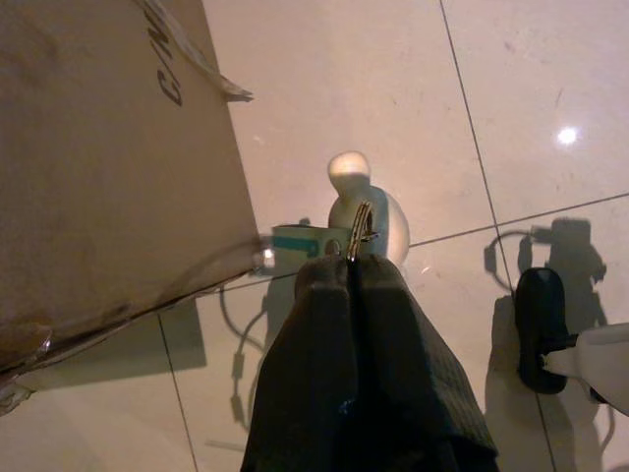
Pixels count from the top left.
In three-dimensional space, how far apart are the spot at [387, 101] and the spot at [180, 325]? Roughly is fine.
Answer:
Around 49 cm.
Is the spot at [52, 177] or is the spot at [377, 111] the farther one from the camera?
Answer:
The spot at [377, 111].
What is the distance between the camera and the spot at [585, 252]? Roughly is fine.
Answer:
Around 61 cm.
